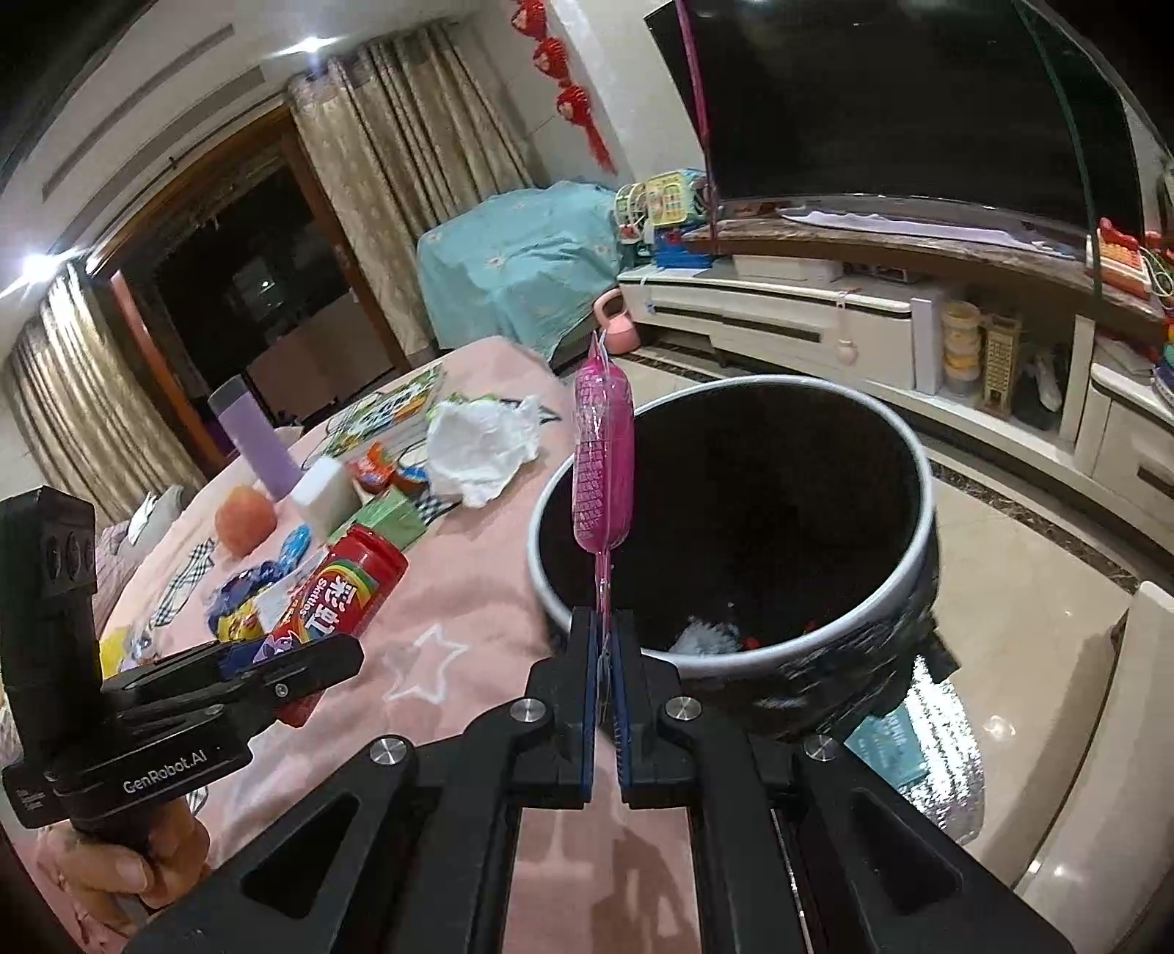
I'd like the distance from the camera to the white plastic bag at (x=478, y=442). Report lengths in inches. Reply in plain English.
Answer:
12.2 inches.
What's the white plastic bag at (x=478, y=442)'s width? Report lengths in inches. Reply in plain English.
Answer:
roughly 3.1 inches
